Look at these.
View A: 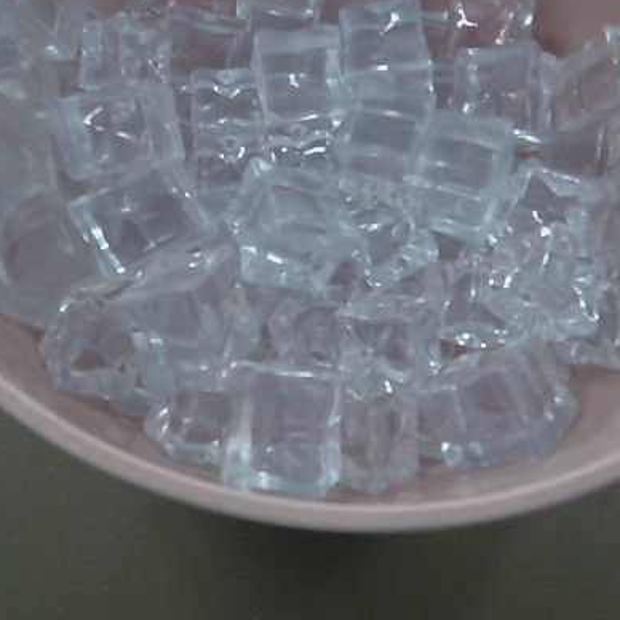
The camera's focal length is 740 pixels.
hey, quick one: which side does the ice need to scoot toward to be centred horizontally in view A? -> Right.
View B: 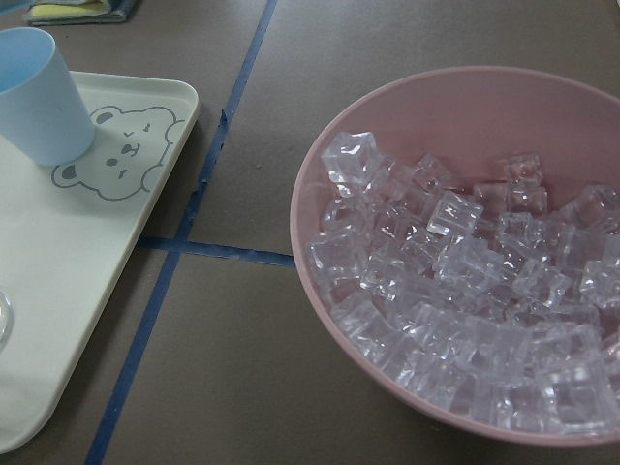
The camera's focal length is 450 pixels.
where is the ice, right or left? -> Right.
